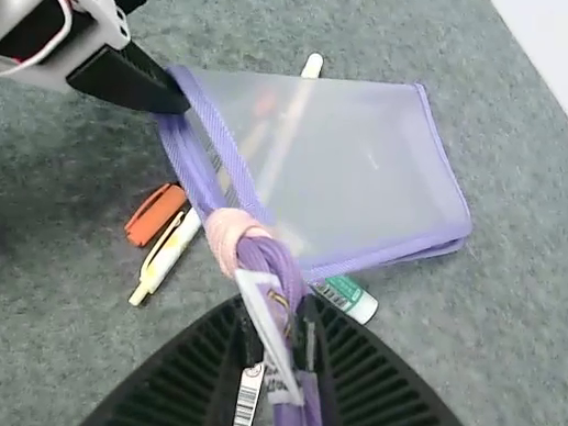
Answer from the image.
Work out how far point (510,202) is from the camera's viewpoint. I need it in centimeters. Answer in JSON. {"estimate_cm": 41.0}
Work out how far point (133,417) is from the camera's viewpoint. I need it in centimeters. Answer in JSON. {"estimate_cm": 8.5}
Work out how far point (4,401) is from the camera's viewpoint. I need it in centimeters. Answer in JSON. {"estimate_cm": 23.7}
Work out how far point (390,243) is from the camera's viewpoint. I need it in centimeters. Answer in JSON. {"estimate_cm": 33.6}
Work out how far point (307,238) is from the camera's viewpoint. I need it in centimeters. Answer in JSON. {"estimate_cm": 31.1}
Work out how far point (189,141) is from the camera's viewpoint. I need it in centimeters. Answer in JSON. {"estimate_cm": 28.4}
